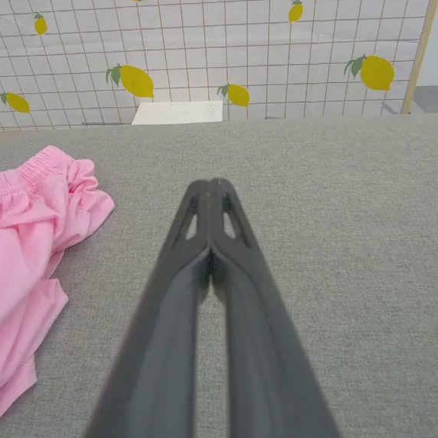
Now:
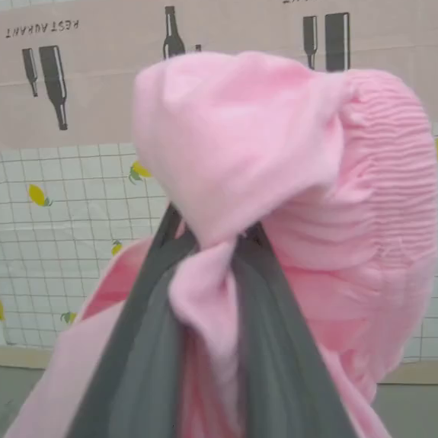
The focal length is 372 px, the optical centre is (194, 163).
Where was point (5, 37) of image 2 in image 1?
out of view
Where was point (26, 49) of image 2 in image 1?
out of view
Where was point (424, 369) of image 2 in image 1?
hidden
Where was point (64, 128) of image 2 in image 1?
out of view
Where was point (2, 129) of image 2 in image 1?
out of view
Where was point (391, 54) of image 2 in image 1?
out of view
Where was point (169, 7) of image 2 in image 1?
out of view
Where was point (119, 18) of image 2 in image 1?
out of view
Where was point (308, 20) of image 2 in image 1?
out of view
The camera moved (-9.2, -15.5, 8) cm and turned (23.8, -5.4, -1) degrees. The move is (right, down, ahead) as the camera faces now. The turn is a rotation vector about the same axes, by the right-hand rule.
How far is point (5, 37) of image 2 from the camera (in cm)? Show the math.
Match in image 1: out of view, so can't triangulate
Depth by eye ≈ 80.1 cm
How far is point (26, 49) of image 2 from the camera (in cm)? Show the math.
Match in image 1: out of view, so can't triangulate
Depth by eye ≈ 80.0 cm
